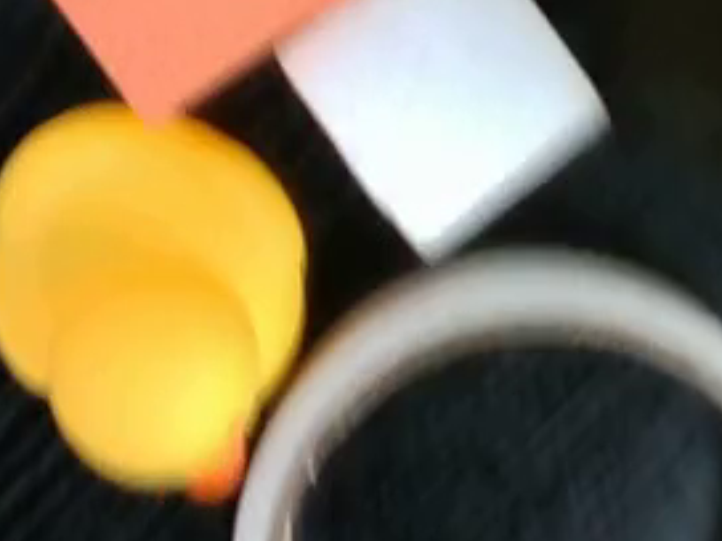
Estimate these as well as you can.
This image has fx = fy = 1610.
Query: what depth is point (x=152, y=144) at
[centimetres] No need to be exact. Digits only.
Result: 23
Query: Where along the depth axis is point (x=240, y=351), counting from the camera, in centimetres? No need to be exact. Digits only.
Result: 22
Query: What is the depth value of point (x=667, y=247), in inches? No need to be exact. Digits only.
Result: 10
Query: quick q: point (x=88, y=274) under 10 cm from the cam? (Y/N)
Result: N
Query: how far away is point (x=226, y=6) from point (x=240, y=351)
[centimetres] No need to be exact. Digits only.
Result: 5
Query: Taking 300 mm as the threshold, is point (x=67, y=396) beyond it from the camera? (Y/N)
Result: N
